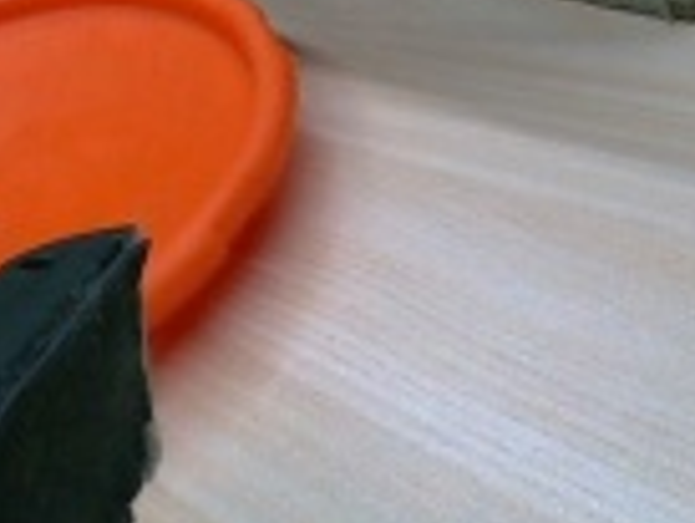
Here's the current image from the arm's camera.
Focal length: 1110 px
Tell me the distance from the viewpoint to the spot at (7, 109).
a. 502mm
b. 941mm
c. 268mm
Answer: c
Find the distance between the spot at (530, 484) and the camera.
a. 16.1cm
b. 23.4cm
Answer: a
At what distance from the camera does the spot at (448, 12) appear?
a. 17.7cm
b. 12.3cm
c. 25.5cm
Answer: c
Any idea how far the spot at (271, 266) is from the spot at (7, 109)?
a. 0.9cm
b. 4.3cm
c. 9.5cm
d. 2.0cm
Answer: c
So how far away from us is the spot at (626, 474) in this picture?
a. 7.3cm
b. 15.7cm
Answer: b
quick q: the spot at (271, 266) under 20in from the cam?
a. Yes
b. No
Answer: a
